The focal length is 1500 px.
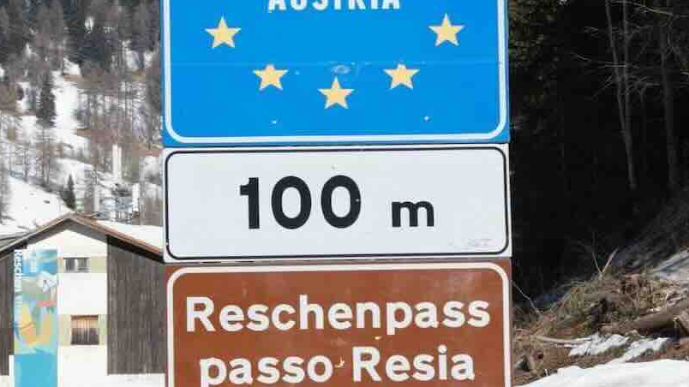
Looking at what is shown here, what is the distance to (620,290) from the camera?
18314 mm

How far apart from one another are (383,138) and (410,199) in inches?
9.3

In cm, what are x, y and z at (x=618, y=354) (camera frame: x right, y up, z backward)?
(298, -175, -1625)

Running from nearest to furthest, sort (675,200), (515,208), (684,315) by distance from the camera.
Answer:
(684,315), (675,200), (515,208)

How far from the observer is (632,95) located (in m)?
33.5

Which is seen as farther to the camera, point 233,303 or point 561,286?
point 561,286

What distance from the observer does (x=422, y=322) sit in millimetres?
5154

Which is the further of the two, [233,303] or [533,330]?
[533,330]

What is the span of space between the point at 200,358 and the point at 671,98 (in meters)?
26.0

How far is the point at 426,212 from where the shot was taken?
518 cm

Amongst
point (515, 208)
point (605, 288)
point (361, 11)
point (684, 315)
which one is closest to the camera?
point (361, 11)

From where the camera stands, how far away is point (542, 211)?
33782 millimetres

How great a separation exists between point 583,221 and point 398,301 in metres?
27.5

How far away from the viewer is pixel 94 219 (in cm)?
6561

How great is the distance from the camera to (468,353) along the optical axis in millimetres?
5139

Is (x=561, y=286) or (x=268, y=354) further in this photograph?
(x=561, y=286)

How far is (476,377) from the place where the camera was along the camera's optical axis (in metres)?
5.13

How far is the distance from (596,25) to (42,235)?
35.3m

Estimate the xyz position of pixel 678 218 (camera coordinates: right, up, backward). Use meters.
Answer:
(5.50, -0.42, -24.50)

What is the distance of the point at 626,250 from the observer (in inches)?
1030

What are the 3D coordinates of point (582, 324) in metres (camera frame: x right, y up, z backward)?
(3.01, -1.66, -18.88)

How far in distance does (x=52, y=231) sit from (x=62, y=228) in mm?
605

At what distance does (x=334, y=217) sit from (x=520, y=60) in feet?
109
